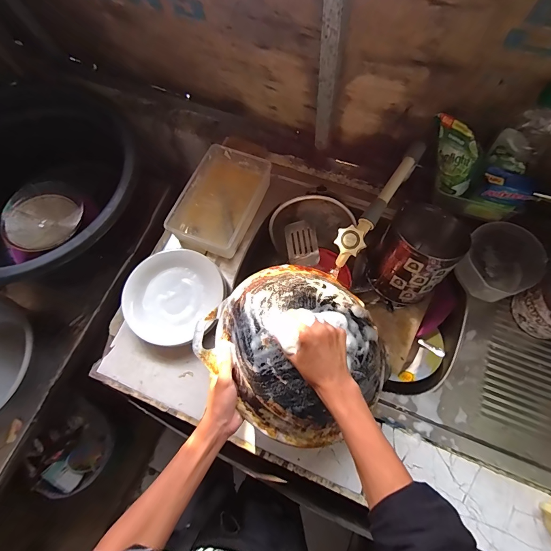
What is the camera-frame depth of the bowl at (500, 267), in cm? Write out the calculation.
Opposite edges: (454, 269), (545, 269)
True size across the line of sight ≈ 18.3 cm
Apparent size = 545 - 454 = 91 px
Focal length ≈ 320 px
Depth = focal length * true size / apparent size = 320 * 18.3 / 91 = 64.4 cm
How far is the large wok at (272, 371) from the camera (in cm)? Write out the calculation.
Opposite edges: (250, 275), (371, 407)
True size across the line of sight ≈ 29.4 cm
Apparent size = sqrt((371 - 250)^2 + (407 - 275)^2) = 179 px
Depth = focal length * true size / apparent size = 320 * 29.4 / 179 = 52.6 cm
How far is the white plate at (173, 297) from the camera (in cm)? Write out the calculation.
Opposite edges: (121, 296), (226, 296)
True size across the line of sight ≈ 21.2 cm
Apparent size = 226 - 121 = 105 px
Depth = focal length * true size / apparent size = 320 * 21.2 / 105 = 64.6 cm
